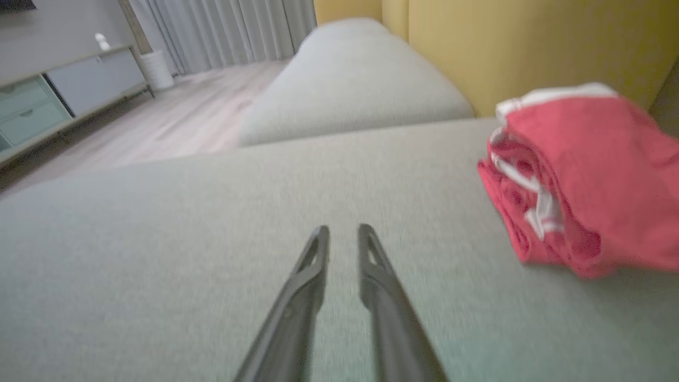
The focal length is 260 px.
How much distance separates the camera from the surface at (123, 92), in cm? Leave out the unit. 224.2
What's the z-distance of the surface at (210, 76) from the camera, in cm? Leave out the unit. 308.0
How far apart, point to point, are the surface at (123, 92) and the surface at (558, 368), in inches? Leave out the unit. 124.1
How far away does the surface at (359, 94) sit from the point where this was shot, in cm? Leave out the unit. 61.1
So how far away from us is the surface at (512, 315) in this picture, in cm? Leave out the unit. 16.9
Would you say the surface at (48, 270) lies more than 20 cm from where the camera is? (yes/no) yes
